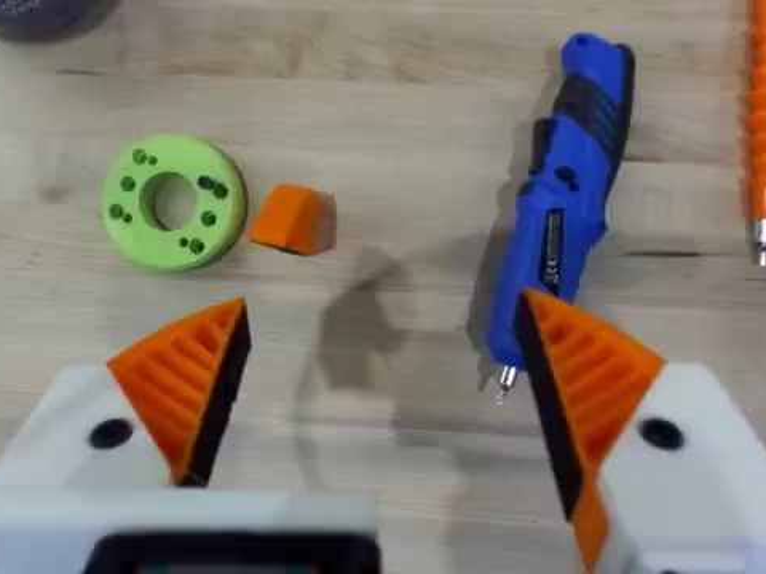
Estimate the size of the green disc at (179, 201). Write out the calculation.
True size ≈ 9.2 cm
Opposite edges: (101, 201), (244, 201)
Apparent size = 244 - 101 = 143 px
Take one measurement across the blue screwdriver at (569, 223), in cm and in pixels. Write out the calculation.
True size ≈ 5.3 cm
Opposite edges: (517, 212), (604, 232)
Apparent size = sqrt((604 - 517)^2 + (232 - 212)^2) = 89 px
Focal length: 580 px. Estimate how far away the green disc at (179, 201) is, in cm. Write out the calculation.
Distance = focal length * true size / apparent size = 580 * 9.2 / 143 = 37.3 cm
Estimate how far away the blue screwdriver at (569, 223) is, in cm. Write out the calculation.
Distance = focal length * true size / apparent size = 580 * 5.3 / 89 = 34.5 cm
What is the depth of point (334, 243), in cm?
38.5
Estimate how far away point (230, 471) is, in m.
0.39
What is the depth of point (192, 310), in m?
0.39
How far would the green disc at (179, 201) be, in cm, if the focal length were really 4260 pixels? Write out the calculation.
Distance = focal length * true size / apparent size = 4260 * 9.2 / 143 = 274.1 cm
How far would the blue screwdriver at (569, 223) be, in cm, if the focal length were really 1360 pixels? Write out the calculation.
Distance = focal length * true size / apparent size = 1360 * 5.3 / 89 = 81.0 cm
